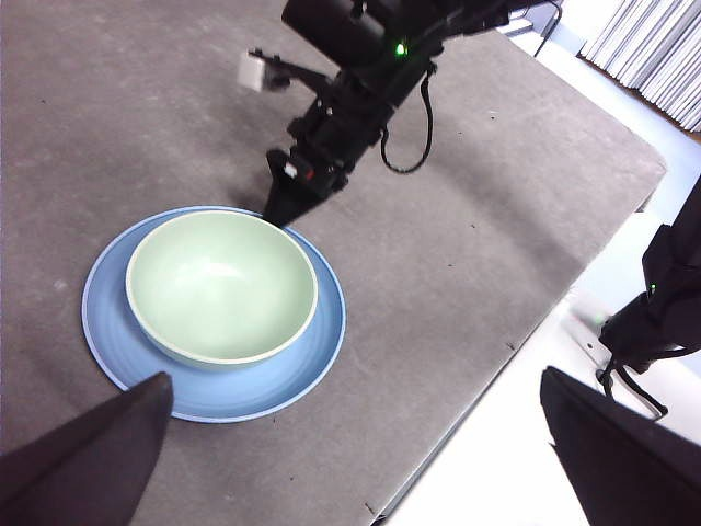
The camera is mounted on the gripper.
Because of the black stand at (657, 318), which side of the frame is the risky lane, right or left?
right
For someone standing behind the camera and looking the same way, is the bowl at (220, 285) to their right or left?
left
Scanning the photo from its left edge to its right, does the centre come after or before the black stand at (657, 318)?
before
